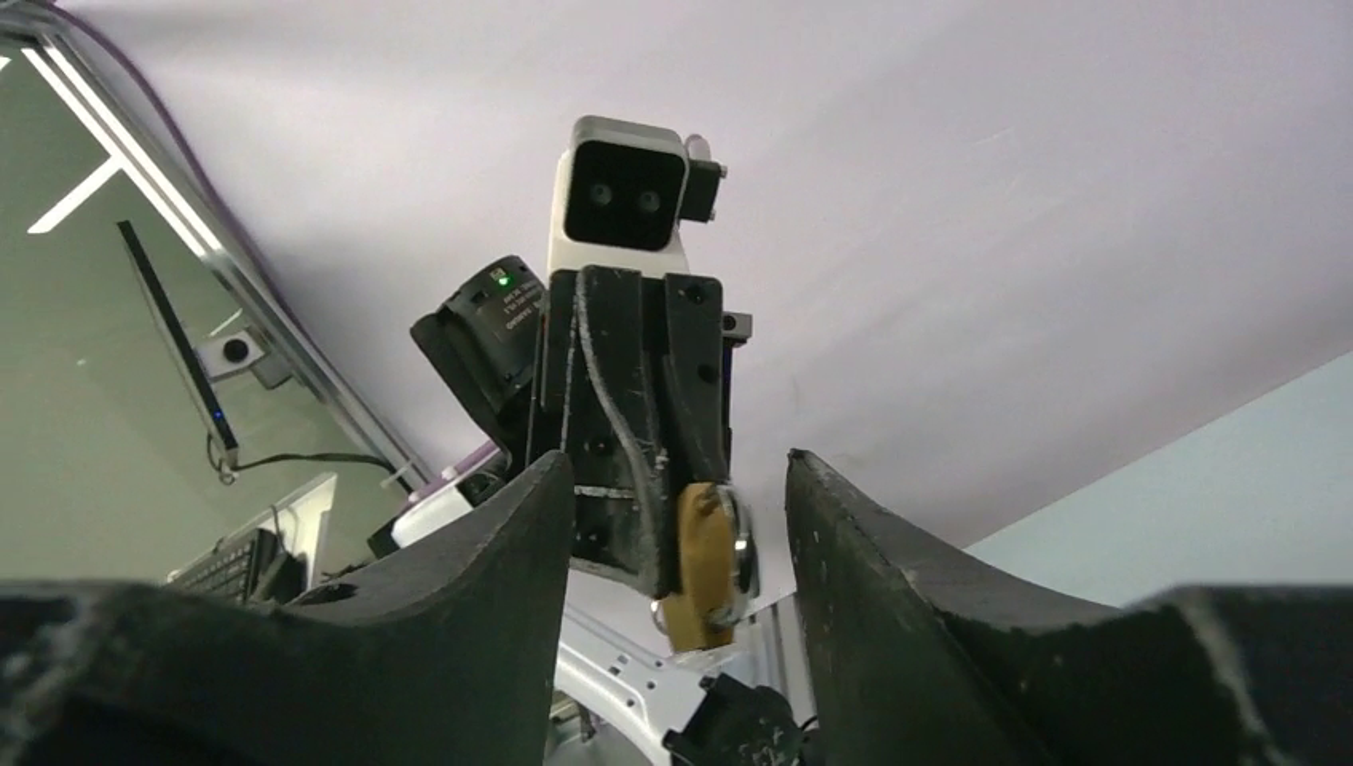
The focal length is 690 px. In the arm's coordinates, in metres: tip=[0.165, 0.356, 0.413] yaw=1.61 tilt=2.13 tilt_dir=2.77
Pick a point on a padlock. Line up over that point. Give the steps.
Padlock: pixel (702, 559)
Going straight down, the gripper lands at: (724, 531)
Offset right in the image ≈ -0.007 m
Offset up in the image ≈ -0.003 m
Image right, in the arm's axes = (cos(yaw), sin(yaw)) = (cos(1.61), sin(1.61)) = (-0.039, 0.999)
Image up, in the arm's axes = (-sin(yaw), cos(yaw)) = (-0.999, -0.039)
Move = offset right * image right + offset up * image up = -0.007 * (-0.039, 0.999) + (-0.003) * (-0.999, -0.039) = (0.003, -0.007) m
Goal = tip + move = (0.165, 0.356) + (0.003, -0.007) = (0.168, 0.349) m
Length of the move = sqrt(0.003^2 + (-0.007)^2) = 0.008 m
Lined up to begin with (within 0.02 m)? 0.008 < 0.02, so yes
